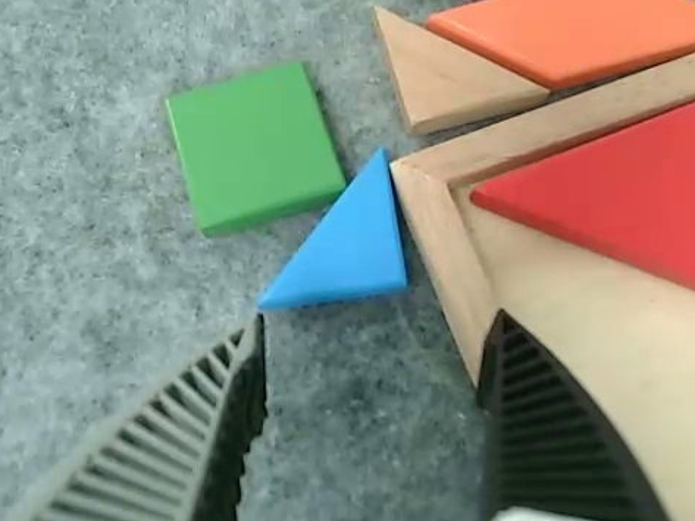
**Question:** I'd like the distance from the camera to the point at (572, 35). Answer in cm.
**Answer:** Roughly 15.4 cm.

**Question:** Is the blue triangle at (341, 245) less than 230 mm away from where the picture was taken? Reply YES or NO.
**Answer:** YES

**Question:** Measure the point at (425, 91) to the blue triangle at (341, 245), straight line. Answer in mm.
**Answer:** Just about 42 mm.

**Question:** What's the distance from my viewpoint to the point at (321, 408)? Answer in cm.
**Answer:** It's about 13.7 cm away.

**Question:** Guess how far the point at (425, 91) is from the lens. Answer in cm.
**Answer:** About 14.7 cm.

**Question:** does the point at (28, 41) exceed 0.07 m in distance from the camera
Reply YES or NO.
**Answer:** YES

